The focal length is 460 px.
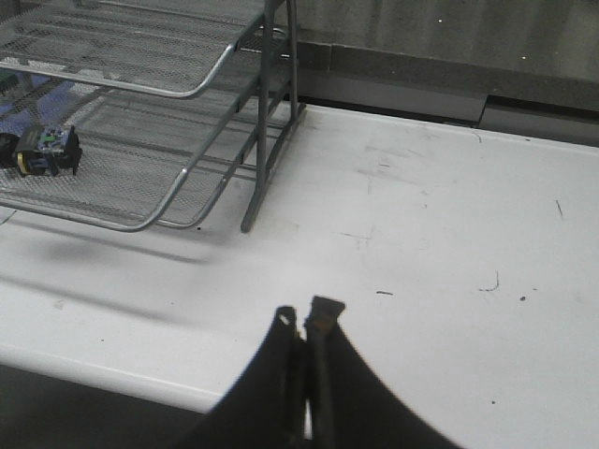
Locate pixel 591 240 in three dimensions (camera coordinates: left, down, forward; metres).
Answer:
(-0.318, 0.029, 0.502)

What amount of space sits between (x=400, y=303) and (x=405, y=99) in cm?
35.3

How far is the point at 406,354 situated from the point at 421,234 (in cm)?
15.3

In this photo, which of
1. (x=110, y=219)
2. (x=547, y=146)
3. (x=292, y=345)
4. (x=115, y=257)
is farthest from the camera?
(x=547, y=146)

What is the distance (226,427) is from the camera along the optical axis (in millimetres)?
66

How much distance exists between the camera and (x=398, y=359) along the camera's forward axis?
1.237ft

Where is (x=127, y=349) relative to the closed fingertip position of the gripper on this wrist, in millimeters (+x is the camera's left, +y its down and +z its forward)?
(137, 76, 253)

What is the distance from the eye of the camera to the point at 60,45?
1.425 ft

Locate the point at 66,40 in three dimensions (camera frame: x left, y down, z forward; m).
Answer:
(0.218, -0.165, 0.442)

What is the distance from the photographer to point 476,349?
389 mm

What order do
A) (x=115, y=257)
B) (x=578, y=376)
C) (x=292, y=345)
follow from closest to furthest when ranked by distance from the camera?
(x=292, y=345), (x=578, y=376), (x=115, y=257)

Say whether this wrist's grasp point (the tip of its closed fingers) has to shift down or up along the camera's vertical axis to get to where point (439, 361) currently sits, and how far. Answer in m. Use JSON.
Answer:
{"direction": "down", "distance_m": 0.088}

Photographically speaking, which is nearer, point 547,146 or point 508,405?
point 508,405

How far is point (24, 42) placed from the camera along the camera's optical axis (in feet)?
1.42

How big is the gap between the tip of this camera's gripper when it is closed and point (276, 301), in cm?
30.2

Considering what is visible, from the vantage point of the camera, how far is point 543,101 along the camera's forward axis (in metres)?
0.61

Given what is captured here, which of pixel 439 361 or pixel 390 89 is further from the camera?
pixel 390 89

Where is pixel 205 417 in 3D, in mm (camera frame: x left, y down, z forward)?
(14, 30, 69)

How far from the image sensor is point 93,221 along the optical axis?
13.65 inches

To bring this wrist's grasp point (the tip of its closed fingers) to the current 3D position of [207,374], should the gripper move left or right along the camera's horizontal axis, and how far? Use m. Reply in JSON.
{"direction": "left", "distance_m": 0.072}

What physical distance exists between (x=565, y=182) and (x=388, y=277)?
0.985ft

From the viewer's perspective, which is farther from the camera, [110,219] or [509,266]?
[509,266]

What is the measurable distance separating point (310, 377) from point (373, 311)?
1.092ft

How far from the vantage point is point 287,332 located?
96 millimetres

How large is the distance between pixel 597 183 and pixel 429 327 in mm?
348

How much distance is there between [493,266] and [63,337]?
1.307 feet

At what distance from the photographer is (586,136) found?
2.114 feet
